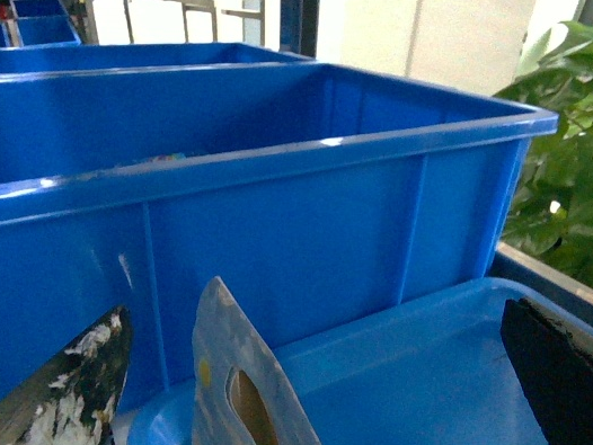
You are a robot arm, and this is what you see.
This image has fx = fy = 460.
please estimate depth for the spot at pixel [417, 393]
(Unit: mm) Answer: The spot at pixel [417, 393] sits about 336 mm away.
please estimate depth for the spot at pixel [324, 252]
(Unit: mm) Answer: The spot at pixel [324, 252] sits about 321 mm away.
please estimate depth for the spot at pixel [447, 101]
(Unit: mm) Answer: The spot at pixel [447, 101] sits about 460 mm away.
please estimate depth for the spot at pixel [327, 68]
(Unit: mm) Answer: The spot at pixel [327, 68] sits about 653 mm away.
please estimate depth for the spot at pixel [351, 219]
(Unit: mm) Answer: The spot at pixel [351, 219] sits about 319 mm away.
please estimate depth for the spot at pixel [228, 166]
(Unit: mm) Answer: The spot at pixel [228, 166] sits about 247 mm away.
